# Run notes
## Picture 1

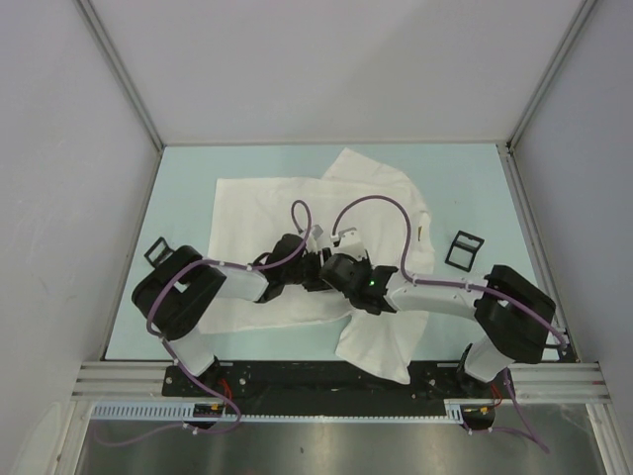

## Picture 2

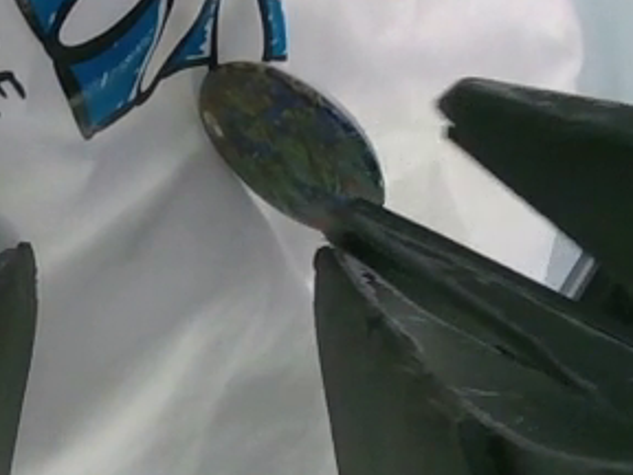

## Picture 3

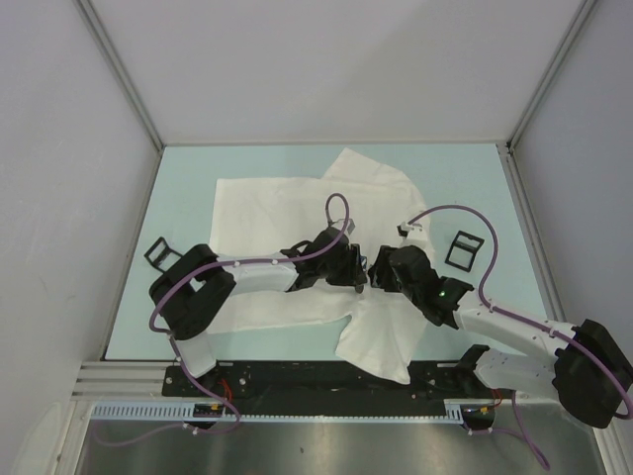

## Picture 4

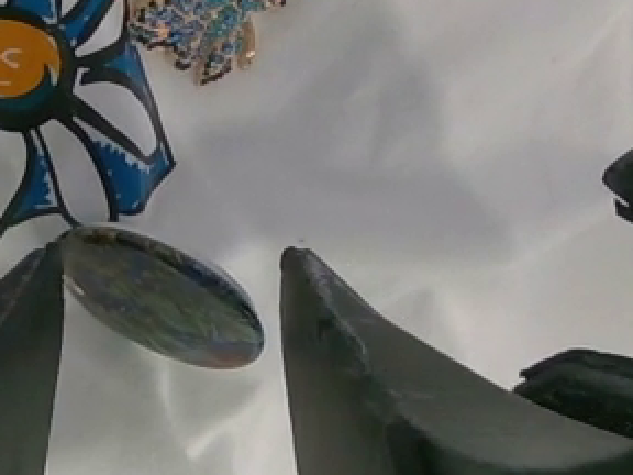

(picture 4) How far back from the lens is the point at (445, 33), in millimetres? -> 207 millimetres.
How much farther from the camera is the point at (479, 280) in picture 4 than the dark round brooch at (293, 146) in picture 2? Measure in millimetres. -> 70 millimetres.
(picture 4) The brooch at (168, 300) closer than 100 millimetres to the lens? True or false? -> False.
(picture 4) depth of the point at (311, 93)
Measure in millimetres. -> 189 millimetres.
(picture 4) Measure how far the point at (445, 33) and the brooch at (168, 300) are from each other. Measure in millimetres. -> 97 millimetres.
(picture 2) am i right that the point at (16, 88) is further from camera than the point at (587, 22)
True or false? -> False.
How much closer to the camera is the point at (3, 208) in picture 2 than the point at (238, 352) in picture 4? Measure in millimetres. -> 24 millimetres.
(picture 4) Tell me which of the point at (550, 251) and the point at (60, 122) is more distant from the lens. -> The point at (550, 251).
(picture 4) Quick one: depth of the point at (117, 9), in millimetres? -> 151 millimetres.
